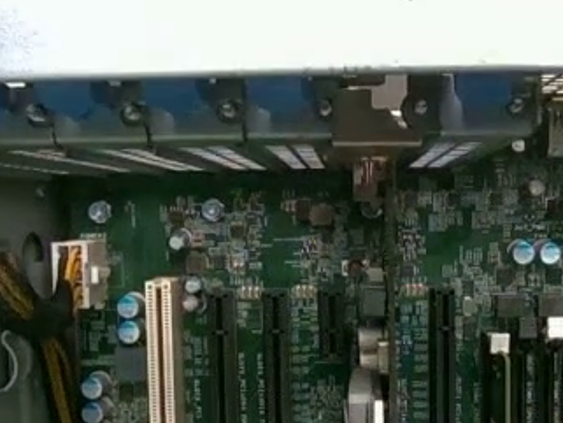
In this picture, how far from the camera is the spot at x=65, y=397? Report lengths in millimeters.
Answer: 256 mm.
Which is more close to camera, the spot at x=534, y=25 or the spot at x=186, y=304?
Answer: The spot at x=534, y=25.
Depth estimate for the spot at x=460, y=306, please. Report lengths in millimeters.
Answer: 251 mm.
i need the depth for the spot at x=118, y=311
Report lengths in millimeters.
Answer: 260 mm.
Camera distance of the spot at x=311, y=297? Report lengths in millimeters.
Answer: 257 mm.
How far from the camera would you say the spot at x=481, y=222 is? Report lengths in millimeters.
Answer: 251 mm.
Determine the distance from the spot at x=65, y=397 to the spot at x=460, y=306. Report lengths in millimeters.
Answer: 148 mm.
